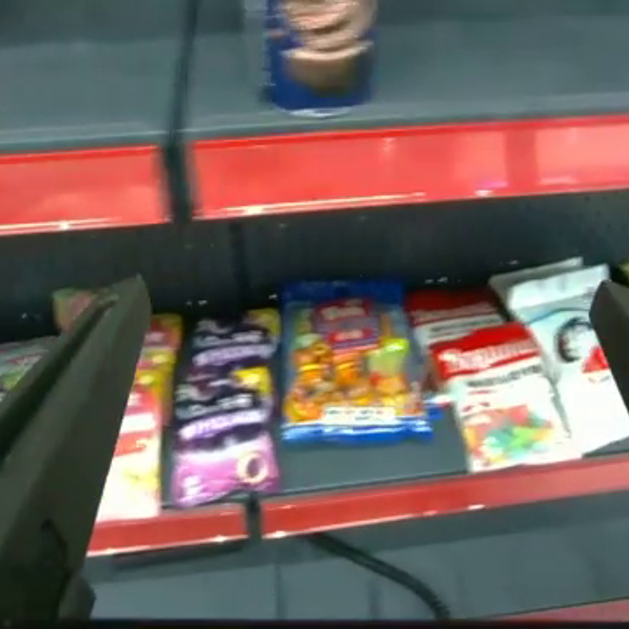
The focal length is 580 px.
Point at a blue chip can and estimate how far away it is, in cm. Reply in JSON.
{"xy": [310, 35], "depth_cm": 27.7}
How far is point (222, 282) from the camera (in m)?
0.76
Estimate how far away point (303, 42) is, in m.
0.28
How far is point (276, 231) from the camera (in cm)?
71.9
